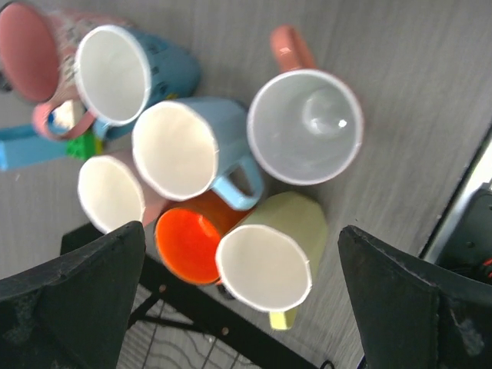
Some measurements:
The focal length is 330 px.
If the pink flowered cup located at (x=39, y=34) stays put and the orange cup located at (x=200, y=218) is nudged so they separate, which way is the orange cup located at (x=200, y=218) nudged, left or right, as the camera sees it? Right.
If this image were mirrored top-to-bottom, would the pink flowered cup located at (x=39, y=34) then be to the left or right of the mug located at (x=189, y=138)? Left.
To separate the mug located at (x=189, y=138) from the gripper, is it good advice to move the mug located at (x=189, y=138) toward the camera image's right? No.
